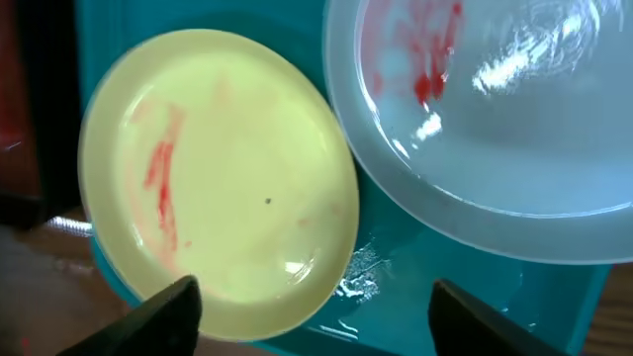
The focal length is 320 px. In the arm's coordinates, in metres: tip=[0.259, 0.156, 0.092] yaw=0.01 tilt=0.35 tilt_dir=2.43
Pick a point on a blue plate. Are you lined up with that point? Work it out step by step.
Blue plate: at (496, 129)
Spot straight below the gripper: (353, 215)
Gap right in the picture ≈ 0.065 m
Gap up in the picture ≈ 0.046 m
Picture right, in the arm's axes = (cos(yaw), sin(yaw)) = (cos(0.01), sin(0.01)) = (1.000, 0.010)
Picture up, in the arm's axes = (-sin(yaw), cos(yaw)) = (-0.010, 1.000)
Move = gap right · picture right + gap up · picture up = 0.065 · (1.000, 0.010) + 0.046 · (-0.010, 1.000) = (0.065, 0.047) m
New position = tip + move = (0.259, 0.156) + (0.065, 0.047) = (0.324, 0.203) m
Distance to move = √(0.065² + 0.047²) = 0.080 m
Lined up (within 0.02 m)? 0.080 ≥ 0.02, so no
